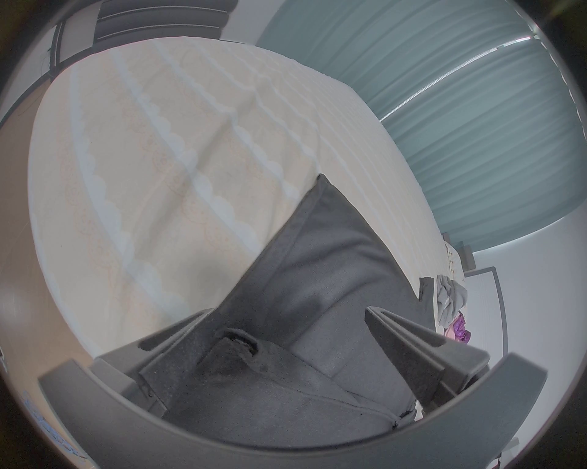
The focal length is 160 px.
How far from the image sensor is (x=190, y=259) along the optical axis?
0.337ft

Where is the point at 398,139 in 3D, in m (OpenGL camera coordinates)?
(0.917, 0.823, -1.091)

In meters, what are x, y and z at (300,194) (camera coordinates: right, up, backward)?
(0.009, 0.047, -0.183)

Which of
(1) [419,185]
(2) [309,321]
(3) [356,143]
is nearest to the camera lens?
(2) [309,321]

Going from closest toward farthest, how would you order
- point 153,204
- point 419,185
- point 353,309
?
point 153,204, point 353,309, point 419,185

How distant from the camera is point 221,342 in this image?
8.6 centimetres

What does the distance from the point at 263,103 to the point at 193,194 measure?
19.4cm

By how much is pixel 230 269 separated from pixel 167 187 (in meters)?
0.082

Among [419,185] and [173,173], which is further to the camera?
[419,185]

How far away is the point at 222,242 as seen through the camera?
0.120m

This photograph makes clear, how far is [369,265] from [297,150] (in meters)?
0.193

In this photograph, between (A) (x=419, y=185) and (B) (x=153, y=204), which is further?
(A) (x=419, y=185)

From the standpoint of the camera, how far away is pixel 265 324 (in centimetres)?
11.3

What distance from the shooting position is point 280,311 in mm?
124

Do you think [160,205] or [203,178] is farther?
[203,178]

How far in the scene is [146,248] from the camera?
85 mm

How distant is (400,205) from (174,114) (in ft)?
1.779

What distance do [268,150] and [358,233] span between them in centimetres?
16.4

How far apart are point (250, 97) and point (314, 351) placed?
33.1 centimetres

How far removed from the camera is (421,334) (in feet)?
0.168

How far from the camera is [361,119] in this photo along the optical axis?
1.737 feet

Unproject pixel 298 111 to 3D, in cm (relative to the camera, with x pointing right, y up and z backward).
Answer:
(1.0, 22.6, -24.8)

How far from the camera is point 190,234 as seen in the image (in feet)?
0.350
